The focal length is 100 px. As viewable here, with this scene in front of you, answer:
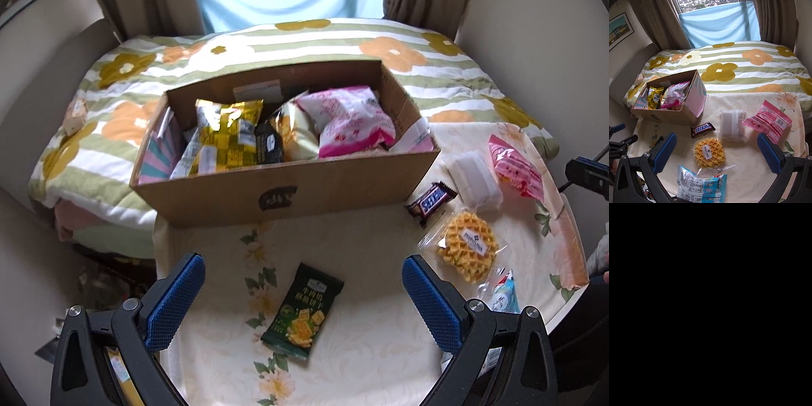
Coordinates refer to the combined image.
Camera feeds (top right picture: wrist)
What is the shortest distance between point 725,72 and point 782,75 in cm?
45.4

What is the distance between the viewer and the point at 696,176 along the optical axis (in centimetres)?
19.5

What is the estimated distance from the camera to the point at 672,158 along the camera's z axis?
267 millimetres

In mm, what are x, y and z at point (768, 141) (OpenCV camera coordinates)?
(58, 40, 77)

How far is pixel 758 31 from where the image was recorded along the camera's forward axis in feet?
3.117

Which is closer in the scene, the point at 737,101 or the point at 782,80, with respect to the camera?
the point at 737,101

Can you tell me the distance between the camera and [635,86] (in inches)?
35.19

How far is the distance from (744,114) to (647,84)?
0.489 meters

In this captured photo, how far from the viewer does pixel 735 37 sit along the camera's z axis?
118.2 cm

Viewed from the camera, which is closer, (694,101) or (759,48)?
(694,101)

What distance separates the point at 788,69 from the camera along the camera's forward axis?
1.858 ft

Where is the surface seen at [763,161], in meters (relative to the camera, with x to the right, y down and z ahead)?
(0.140, 0.160, 0.190)

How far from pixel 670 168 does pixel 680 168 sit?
3.12 inches

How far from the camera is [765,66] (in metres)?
0.656

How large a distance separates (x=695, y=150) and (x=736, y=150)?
0.116 m

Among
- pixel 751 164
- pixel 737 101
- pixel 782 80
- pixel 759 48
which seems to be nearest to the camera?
pixel 751 164

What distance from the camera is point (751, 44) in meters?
0.873
